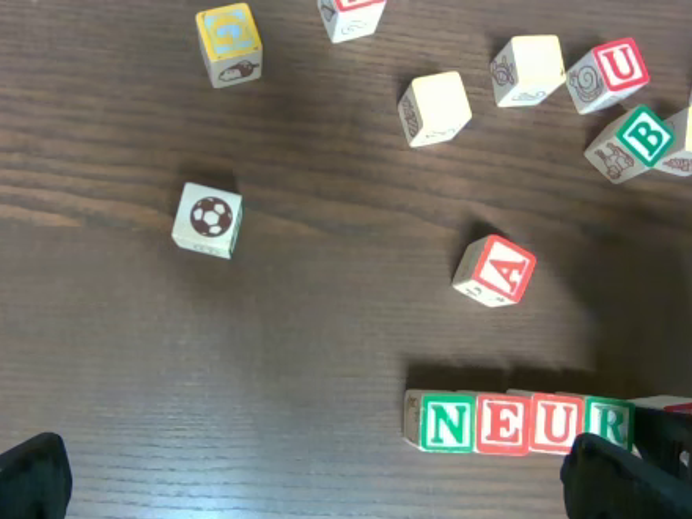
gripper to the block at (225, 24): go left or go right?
Pretty sure it's left.
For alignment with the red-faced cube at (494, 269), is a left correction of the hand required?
Nope.
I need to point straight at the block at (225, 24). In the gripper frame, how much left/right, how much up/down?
It's 4.7 cm left and 7.7 cm up in the gripper's frame.
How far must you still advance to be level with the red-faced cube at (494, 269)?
18.3 cm forward.
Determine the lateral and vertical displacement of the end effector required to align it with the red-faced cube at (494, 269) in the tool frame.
Move 10.0 cm right and 4.4 cm down.
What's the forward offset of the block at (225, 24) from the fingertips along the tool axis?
The block at (225, 24) is 24.0 cm ahead.
